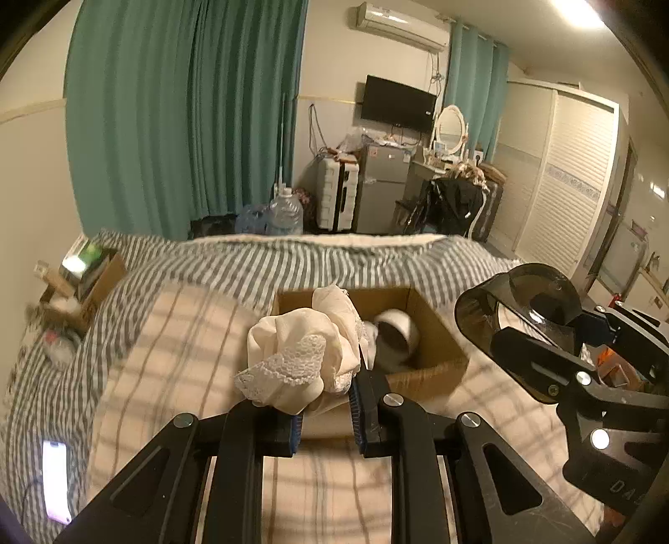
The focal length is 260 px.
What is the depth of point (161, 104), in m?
1.053
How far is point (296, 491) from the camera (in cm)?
19.3
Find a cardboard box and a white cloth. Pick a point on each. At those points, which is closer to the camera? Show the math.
Cardboard box: pixel (117, 273), depth ≈ 44.3 cm
White cloth: pixel (305, 352), depth ≈ 7.9 cm
Comparison: 7.9 < 44.3
Closer: white cloth
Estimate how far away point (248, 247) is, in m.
0.557
